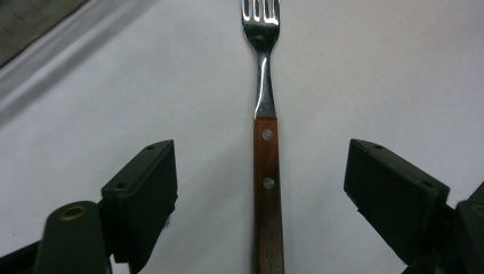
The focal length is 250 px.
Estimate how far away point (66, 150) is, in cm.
13.8
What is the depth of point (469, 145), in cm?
16.0
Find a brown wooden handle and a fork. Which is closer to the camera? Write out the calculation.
Brown wooden handle: at (269, 247), depth ≈ 13.5 cm
Fork: at (260, 22), depth ≈ 15.6 cm
Depths: 13.5 < 15.6
Closer to the camera: brown wooden handle
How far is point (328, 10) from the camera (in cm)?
16.2
